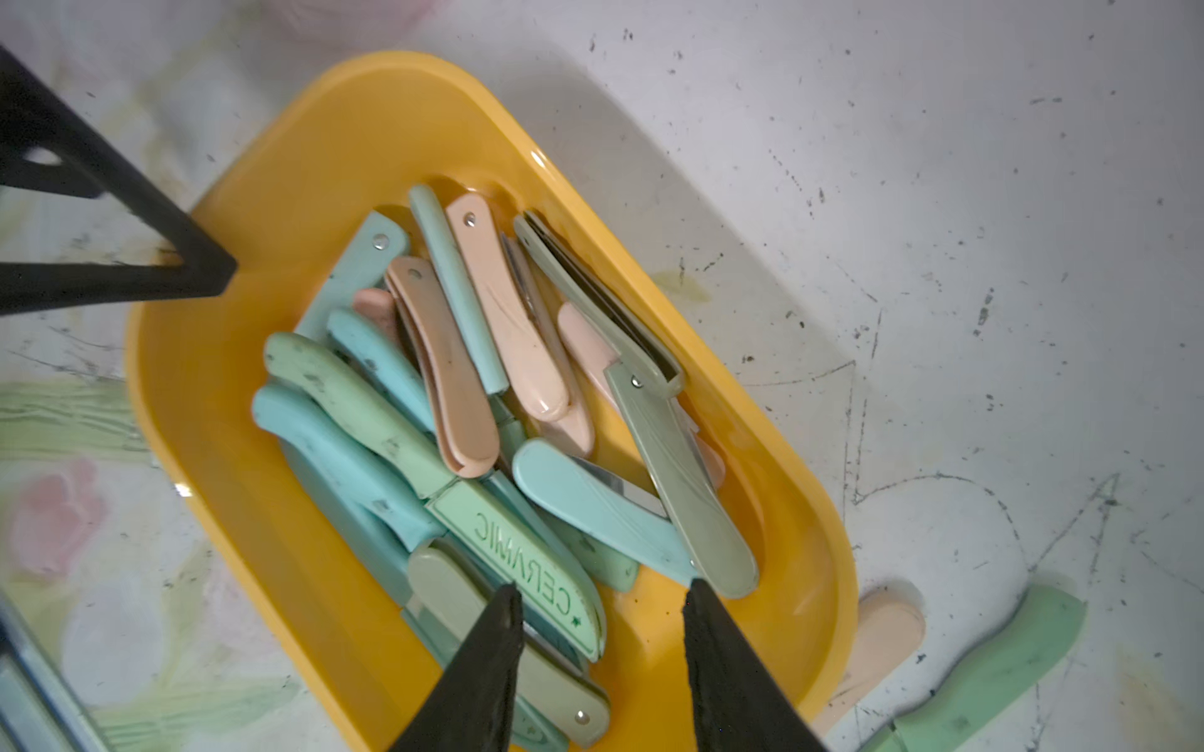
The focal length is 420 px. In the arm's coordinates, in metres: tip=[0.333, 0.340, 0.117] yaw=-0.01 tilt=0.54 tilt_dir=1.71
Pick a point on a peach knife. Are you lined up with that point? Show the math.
Peach knife: pixel (878, 637)
Going straight down, the gripper lands at: (614, 516)
Offset right in the image ≈ 0.105 m
Offset up in the image ≈ -0.043 m
Image right, in the arm's axes = (cos(yaw), sin(yaw)) = (cos(-0.01), sin(-0.01)) = (1.000, -0.010)
Image up, in the arm's axes = (-sin(yaw), cos(yaw)) = (0.010, 1.000)
Move = offset right * image right + offset up * image up = 0.105 * (1.000, -0.010) + (-0.043) * (0.010, 1.000) = (0.105, -0.044) m
Goal = tip + move = (0.333, 0.340) + (0.105, -0.044) = (0.438, 0.296) m
Distance to move = sqrt(0.105^2 + (-0.044)^2) = 0.114 m
Lined up (within 0.02 m)? 0.114 >= 0.02, so no
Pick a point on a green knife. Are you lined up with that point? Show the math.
Green knife: pixel (996, 663)
Going straight down, the gripper lands at: (614, 516)
Offset right in the image ≈ 0.150 m
Offset up in the image ≈ -0.051 m
Image right, in the arm's axes = (cos(yaw), sin(yaw)) = (cos(-0.01), sin(-0.01)) = (1.000, -0.010)
Image up, in the arm's axes = (-sin(yaw), cos(yaw)) = (0.010, 1.000)
Move = offset right * image right + offset up * image up = 0.150 * (1.000, -0.010) + (-0.051) * (0.010, 1.000) = (0.149, -0.052) m
Goal = tip + move = (0.333, 0.340) + (0.149, -0.052) = (0.482, 0.288) m
Distance to move = sqrt(0.149^2 + (-0.052)^2) = 0.158 m
Lined up (within 0.02 m)? 0.158 >= 0.02, so no
